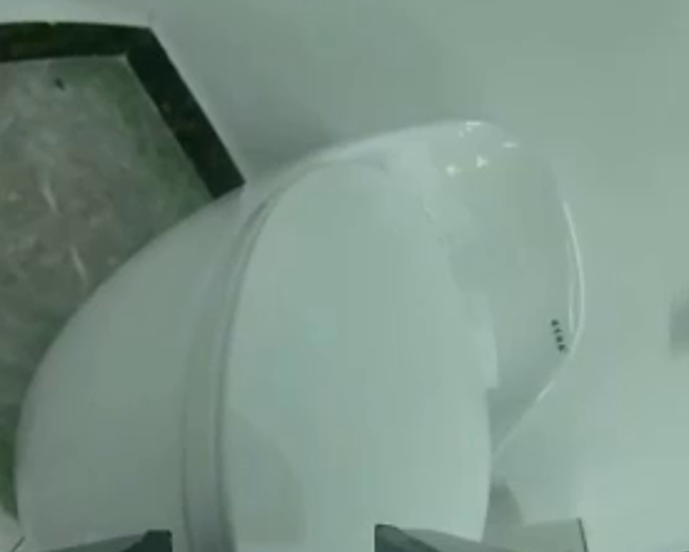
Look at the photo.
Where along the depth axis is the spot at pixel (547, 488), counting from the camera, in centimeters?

100.5 cm

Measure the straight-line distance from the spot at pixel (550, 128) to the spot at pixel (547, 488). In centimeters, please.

98.7 cm

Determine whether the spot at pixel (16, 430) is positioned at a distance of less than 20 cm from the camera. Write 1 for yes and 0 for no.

0

